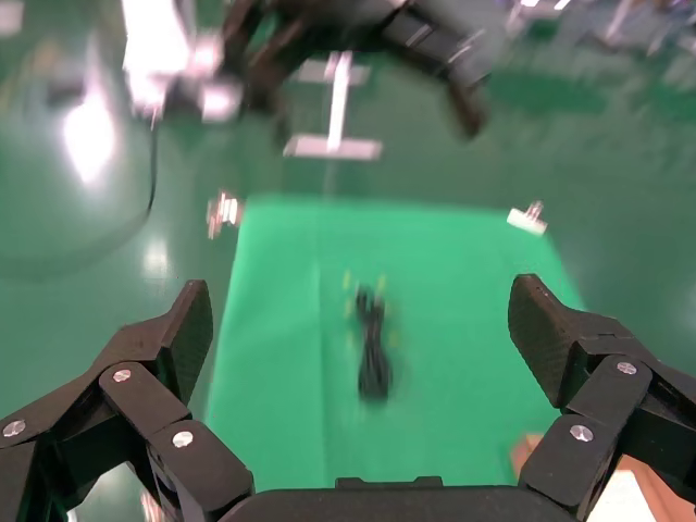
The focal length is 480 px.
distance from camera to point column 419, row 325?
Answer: about 727 millimeters
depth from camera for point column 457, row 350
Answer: about 702 millimeters
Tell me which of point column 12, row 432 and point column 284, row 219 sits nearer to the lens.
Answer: point column 12, row 432
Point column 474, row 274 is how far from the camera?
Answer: about 830 millimeters
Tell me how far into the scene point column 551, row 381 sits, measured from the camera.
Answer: about 126 millimeters
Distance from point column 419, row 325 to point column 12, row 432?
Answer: about 669 millimeters
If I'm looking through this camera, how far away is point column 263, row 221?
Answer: about 850 millimeters
